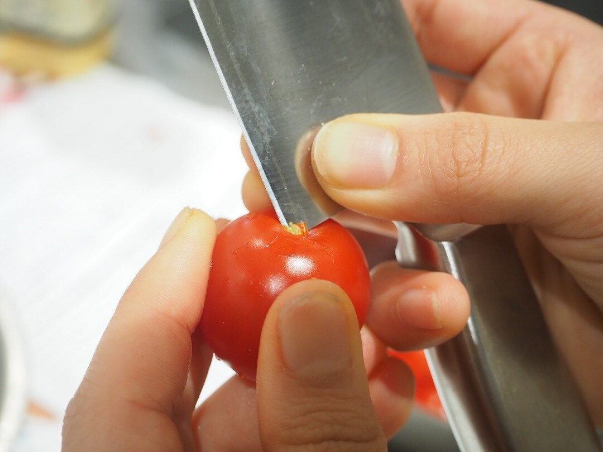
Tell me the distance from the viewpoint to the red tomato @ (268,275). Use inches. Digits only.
6.0
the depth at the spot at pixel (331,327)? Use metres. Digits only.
0.141
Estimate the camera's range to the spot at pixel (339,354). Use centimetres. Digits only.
14.3
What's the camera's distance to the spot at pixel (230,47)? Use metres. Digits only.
0.152
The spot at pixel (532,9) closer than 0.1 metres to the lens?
nope
